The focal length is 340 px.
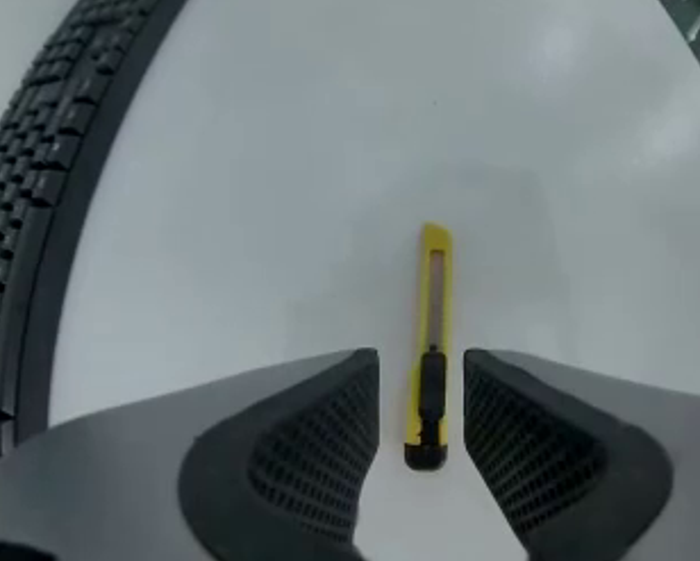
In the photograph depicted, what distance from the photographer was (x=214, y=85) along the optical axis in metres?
0.19

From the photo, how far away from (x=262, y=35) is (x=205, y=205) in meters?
0.12

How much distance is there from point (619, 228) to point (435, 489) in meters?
0.14

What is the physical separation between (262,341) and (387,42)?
0.18 meters

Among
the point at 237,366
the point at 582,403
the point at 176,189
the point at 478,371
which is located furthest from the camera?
the point at 176,189

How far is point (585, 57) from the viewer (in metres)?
0.15

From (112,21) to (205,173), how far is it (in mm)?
180

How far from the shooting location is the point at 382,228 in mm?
153

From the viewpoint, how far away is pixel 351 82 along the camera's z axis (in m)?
0.17

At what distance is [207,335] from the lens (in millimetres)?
160

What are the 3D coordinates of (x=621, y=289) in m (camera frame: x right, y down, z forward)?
(0.120, 0.011, 0.128)

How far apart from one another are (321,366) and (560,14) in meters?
0.25

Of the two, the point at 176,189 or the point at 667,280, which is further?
the point at 176,189

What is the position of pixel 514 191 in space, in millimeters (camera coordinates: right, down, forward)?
(77, -39, 144)

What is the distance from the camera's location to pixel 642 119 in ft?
0.44

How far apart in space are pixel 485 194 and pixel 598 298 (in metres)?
0.07

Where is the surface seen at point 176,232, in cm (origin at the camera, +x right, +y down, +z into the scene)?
(-9.0, -2.1, 17.3)

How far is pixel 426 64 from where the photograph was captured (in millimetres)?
165

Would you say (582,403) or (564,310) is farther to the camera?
(564,310)

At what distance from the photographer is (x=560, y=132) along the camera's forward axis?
5.66 inches

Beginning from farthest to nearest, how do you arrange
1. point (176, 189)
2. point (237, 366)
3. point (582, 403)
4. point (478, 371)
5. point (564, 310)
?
point (176, 189) → point (237, 366) → point (564, 310) → point (478, 371) → point (582, 403)

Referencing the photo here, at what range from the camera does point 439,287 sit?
0.14m

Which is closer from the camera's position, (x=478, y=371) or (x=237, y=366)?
(x=478, y=371)
